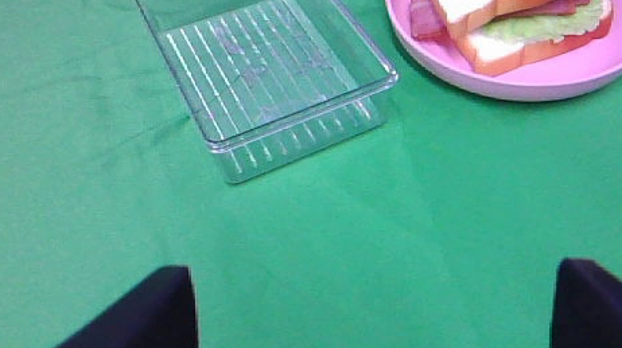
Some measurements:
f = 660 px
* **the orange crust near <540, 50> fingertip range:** 41.2 centimetres
